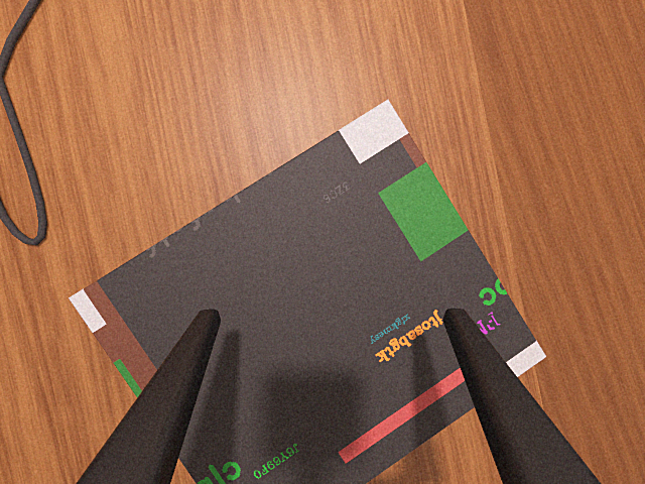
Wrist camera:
How much distance separates the camera from the box near (314, 314) in centimeters? Answer: 16.4 cm
Between pixel (226, 339) and the box near (314, 314), how far is it in centimeters? Answer: 4.8 cm
From this vantage point, how far off is pixel (159, 42) in centimeters? Answer: 19.4 cm
Is pixel (226, 339) or pixel (616, 244) the nearer one? Answer: pixel (226, 339)
nearer the camera? pixel (454, 219) or pixel (559, 196) Answer: pixel (454, 219)
Can you estimate how far pixel (454, 219) is from pixel (611, 361) in centimeters? Answer: 17.0 cm
